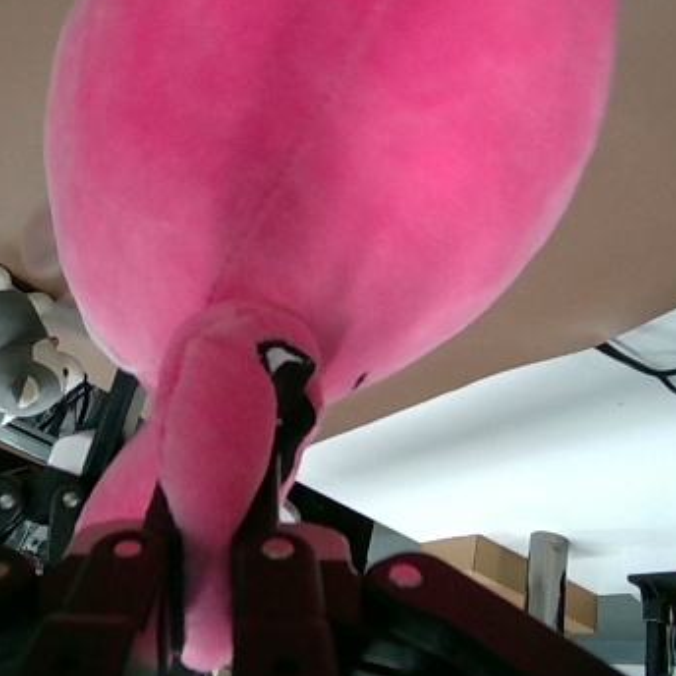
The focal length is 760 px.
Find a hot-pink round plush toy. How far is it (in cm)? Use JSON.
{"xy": [335, 57], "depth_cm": 16.4}
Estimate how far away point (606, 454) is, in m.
0.961
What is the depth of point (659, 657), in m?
1.260
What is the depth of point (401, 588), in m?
0.108
